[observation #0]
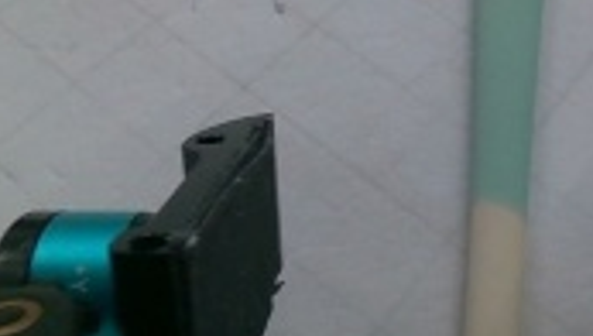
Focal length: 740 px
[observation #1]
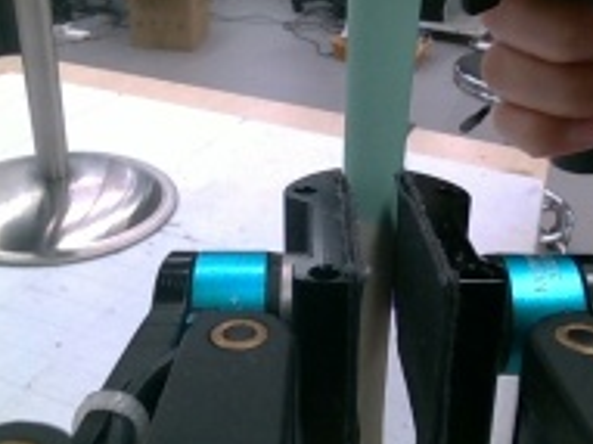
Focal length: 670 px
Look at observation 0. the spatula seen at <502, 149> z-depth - 5.1 inches
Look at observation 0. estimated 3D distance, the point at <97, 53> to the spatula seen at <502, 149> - 3.1 inches
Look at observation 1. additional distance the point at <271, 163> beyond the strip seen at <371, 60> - 15.5 inches
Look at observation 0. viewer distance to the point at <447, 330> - 4.7 inches
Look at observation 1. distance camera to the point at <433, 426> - 3.2 inches
